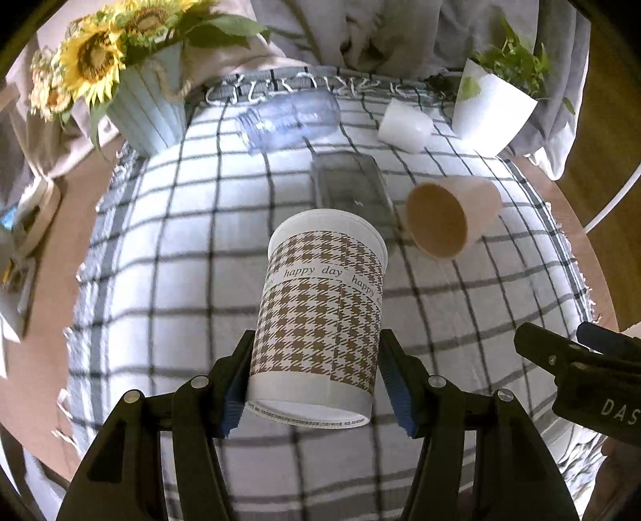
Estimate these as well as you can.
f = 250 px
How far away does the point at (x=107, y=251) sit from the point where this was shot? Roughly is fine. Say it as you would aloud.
twenty-one centimetres
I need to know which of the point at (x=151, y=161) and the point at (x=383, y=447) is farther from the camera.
the point at (x=151, y=161)
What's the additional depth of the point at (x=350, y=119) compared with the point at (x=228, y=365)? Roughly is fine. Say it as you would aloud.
twenty-five centimetres
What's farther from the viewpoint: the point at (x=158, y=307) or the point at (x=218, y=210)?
the point at (x=218, y=210)
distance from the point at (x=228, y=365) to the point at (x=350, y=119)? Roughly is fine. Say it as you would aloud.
thirty-eight centimetres
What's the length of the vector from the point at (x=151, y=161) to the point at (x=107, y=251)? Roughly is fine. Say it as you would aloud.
sixteen centimetres
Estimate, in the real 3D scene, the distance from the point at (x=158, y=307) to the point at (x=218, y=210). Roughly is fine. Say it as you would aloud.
twelve centimetres
